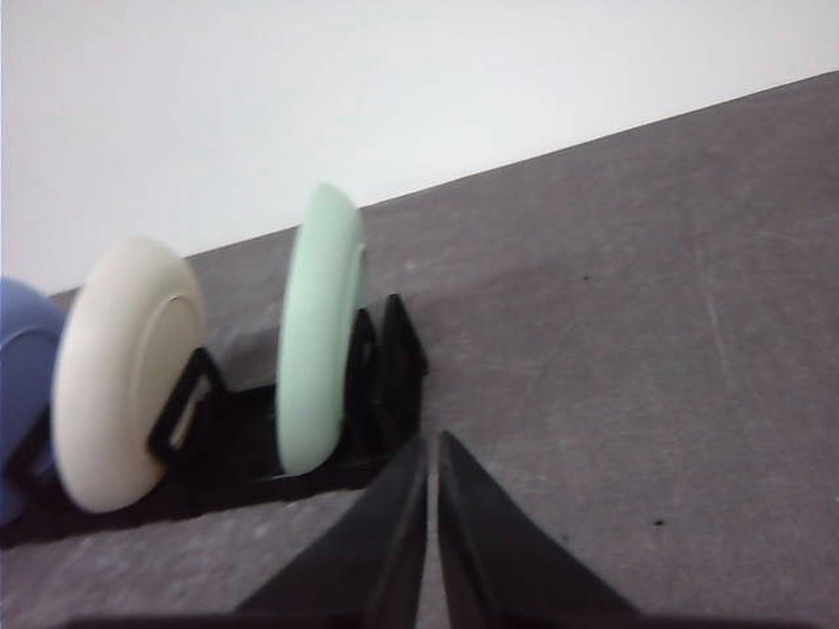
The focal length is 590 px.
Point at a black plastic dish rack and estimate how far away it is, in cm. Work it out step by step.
Pixel: (226, 464)
Opposite edges: (188, 362), (228, 507)
Span in the image = √((228 - 188)² + (507 - 362)²) = 150 px
Real span ≈ 11.7 cm
Depth = focal length × real span / span in the image = 590 × 11.7 / 150 = 46.0 cm
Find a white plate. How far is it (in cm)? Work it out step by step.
Pixel: (135, 324)
Opposite edges: (81, 506), (161, 246)
Span in the image = √((161 - 81)² + (506 - 246)²) = 272 px
Real span ≈ 17.9 cm
Depth = focal length × real span / span in the image = 590 × 17.9 / 272 = 38.8 cm
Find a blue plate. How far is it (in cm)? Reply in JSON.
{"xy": [30, 317], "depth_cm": 46.9}
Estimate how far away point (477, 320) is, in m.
0.524
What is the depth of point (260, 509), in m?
0.428
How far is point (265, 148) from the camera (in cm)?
75.2
